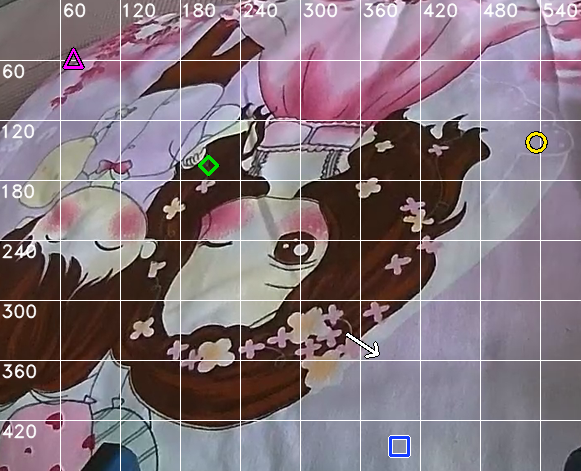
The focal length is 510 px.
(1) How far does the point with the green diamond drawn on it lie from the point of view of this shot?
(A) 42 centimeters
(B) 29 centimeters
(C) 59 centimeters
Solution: (B)
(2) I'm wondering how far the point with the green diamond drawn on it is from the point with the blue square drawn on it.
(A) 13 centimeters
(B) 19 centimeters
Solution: (B)
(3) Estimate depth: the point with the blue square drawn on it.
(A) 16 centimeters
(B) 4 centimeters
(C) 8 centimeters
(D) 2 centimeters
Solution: (A)
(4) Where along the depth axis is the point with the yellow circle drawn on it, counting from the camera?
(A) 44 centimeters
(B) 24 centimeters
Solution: (B)
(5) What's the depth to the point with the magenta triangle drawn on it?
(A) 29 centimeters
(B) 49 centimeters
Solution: (B)
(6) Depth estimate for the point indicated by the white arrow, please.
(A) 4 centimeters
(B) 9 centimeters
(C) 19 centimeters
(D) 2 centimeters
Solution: (C)
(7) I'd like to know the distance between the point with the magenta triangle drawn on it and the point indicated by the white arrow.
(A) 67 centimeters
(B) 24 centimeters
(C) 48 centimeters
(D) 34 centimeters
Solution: (C)
